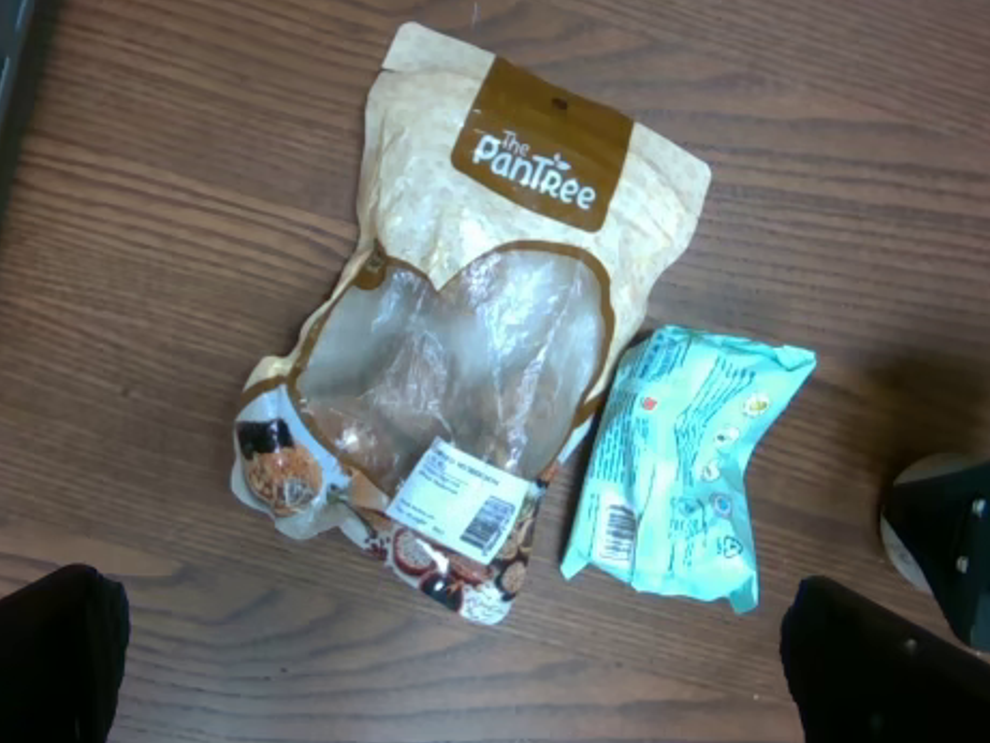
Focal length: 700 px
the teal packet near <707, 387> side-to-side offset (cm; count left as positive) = -10.6
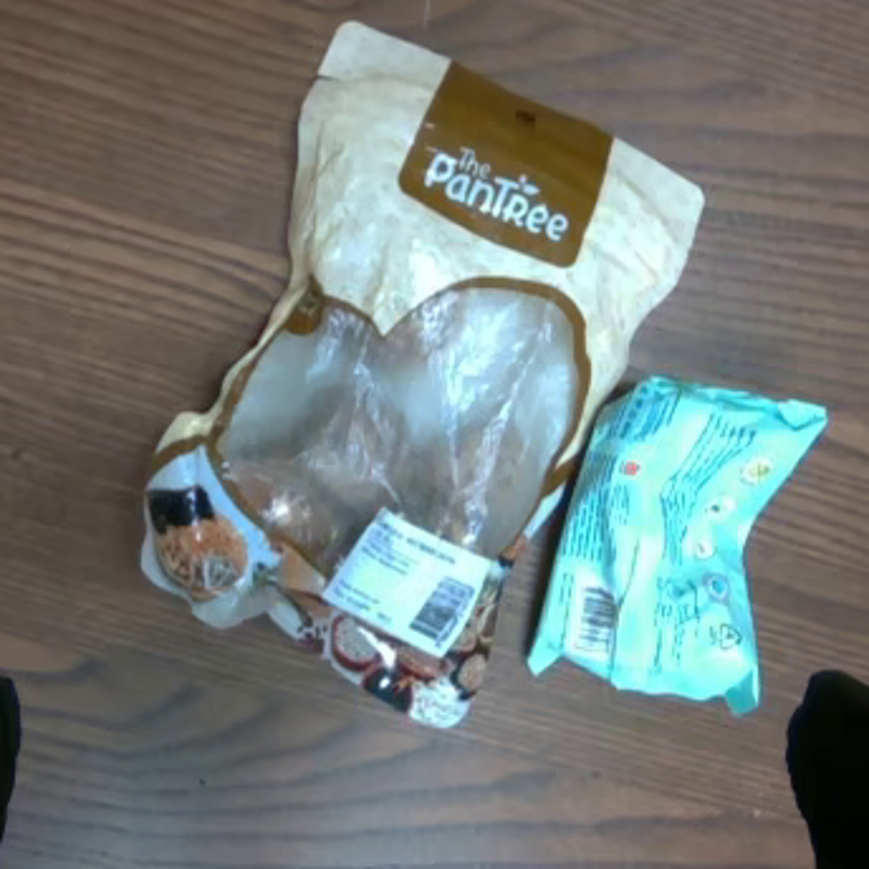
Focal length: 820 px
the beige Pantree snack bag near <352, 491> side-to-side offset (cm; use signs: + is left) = 1.4
